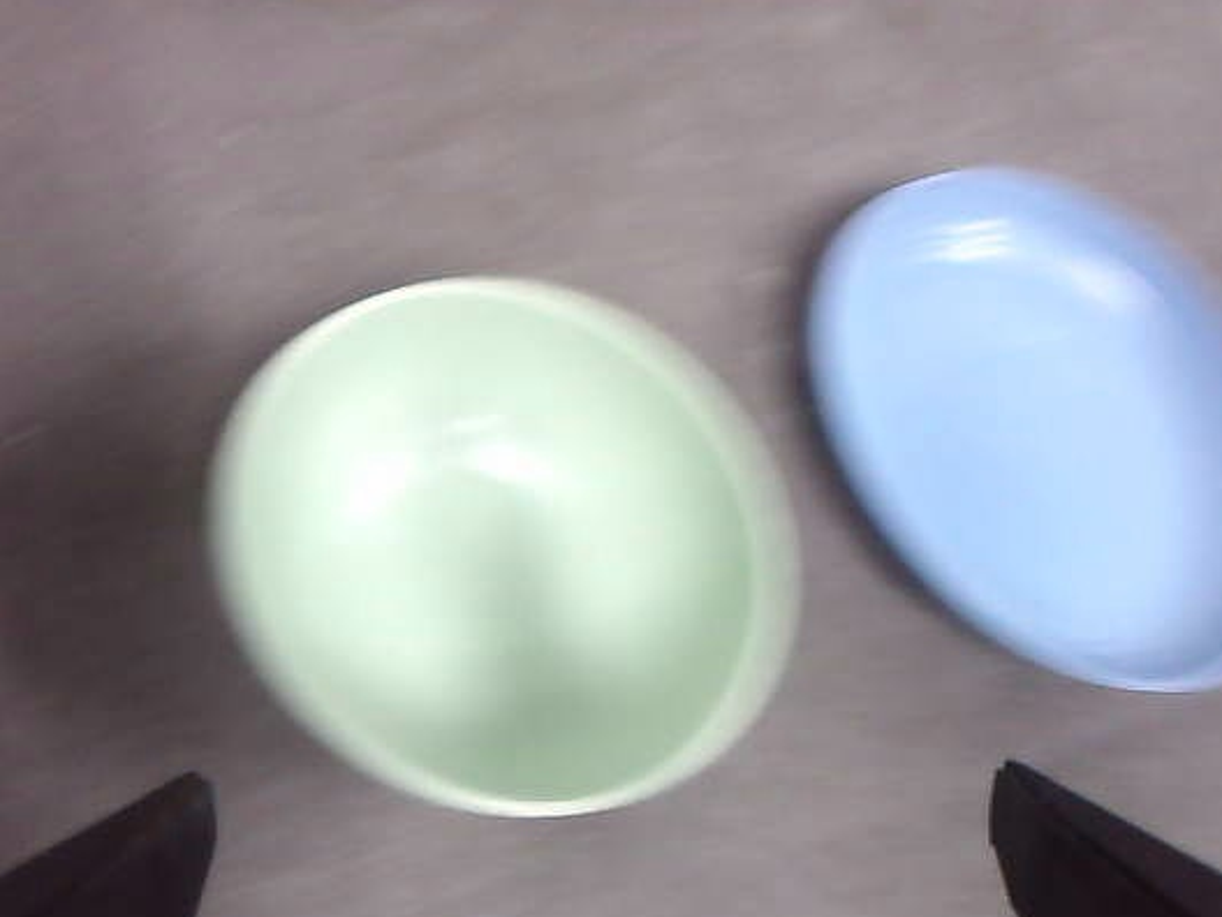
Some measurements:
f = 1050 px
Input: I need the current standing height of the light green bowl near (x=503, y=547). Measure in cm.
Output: It's 5.2 centimeters tall.
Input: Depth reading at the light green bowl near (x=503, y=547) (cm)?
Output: Approximately 31.5 centimeters.
